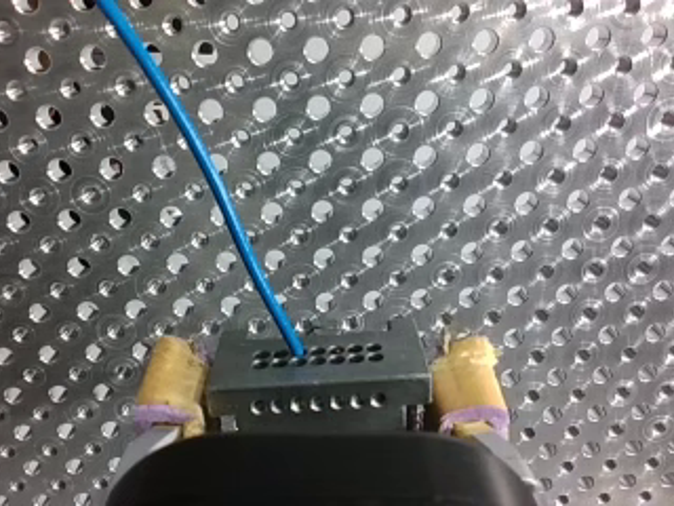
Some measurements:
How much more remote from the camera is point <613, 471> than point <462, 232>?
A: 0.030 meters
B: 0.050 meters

B

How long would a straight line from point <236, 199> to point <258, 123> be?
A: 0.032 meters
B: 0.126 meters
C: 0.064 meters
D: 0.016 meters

A

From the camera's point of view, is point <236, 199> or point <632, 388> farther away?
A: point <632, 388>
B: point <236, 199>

A

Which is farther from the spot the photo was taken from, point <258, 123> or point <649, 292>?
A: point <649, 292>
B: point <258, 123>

A

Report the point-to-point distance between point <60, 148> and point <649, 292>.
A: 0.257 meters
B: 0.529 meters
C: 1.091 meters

A

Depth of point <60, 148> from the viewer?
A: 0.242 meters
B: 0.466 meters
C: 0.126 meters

A

